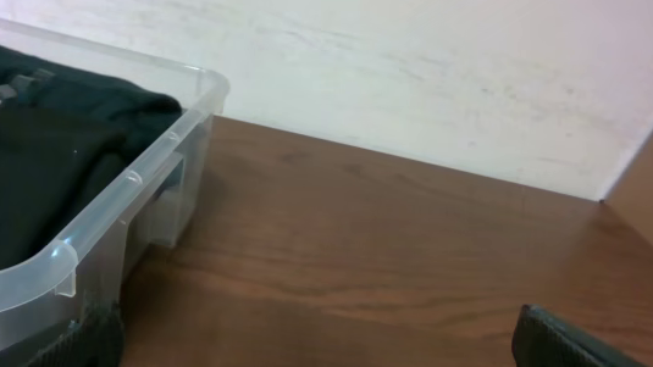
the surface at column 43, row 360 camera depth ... 0.067 metres
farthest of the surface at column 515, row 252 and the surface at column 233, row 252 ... the surface at column 515, row 252
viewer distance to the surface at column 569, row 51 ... 0.572 metres
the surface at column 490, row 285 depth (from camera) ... 0.411 metres
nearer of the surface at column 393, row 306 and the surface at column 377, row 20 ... the surface at column 393, row 306
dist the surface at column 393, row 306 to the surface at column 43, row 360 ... 0.314 metres
